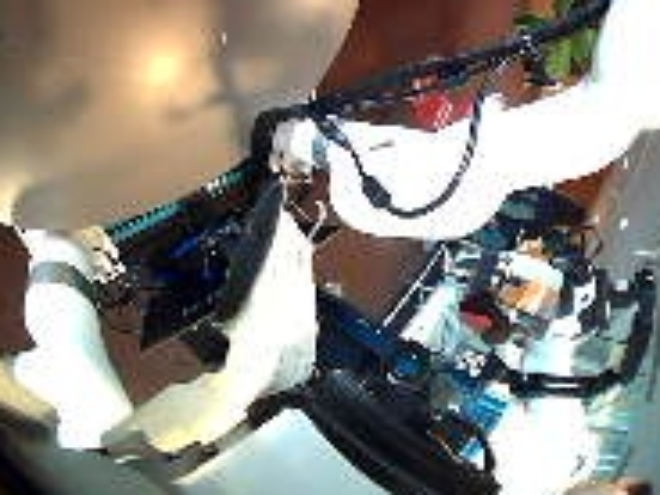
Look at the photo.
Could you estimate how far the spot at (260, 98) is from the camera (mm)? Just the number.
357
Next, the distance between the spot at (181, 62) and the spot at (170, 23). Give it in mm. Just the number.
51
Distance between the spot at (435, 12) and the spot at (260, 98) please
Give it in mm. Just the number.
2182
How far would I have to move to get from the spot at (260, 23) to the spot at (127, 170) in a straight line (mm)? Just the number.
268
